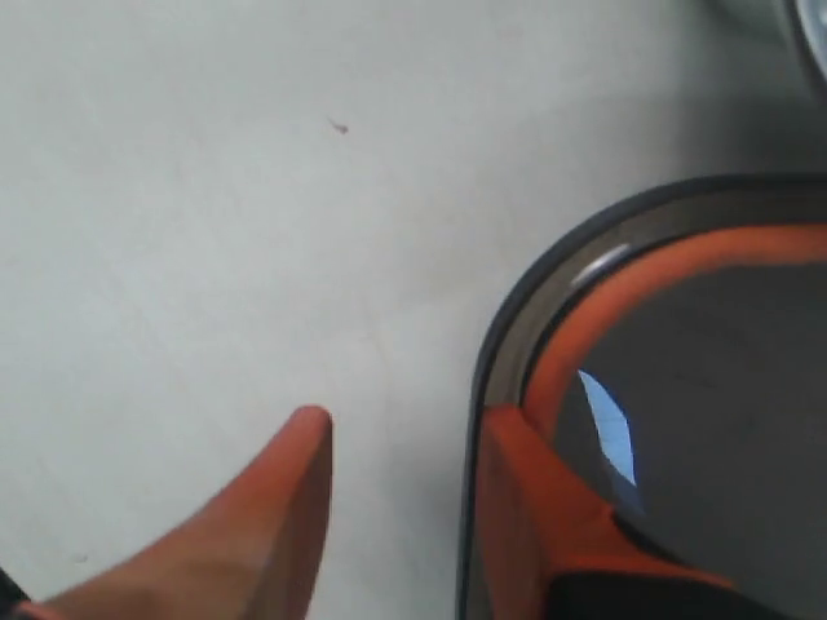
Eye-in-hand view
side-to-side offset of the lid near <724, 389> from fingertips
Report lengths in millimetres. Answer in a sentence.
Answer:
The TCP must translate sideways to align with the lid near <724, 389>, by 76 millimetres to the right.
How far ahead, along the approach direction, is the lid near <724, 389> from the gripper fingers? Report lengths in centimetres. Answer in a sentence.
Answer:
Measured along the approach axis, the fingertips are short of the lid near <724, 389> by 3.3 centimetres.
